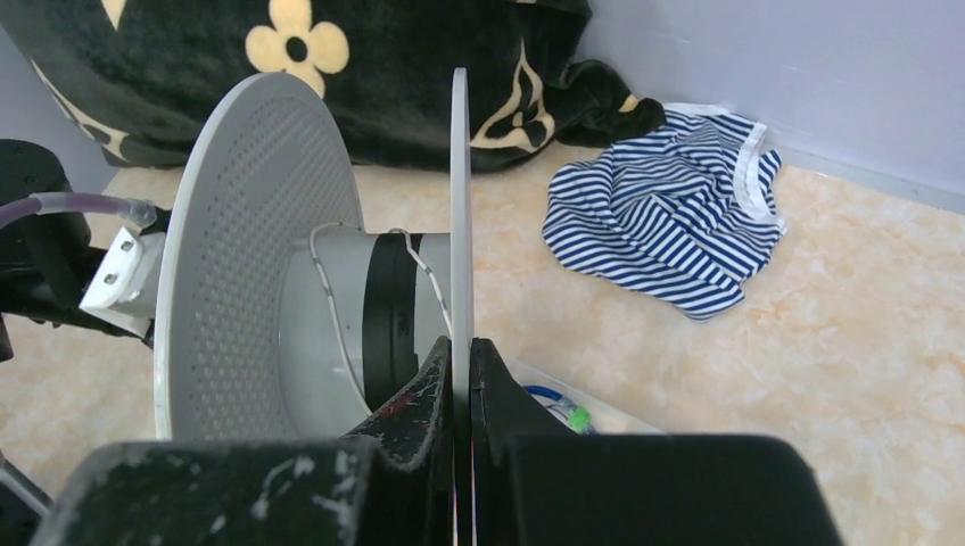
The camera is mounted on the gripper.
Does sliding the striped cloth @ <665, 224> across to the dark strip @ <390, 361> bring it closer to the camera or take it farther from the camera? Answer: closer
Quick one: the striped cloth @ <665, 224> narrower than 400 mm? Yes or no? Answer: yes
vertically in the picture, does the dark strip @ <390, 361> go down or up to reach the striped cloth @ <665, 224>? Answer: up
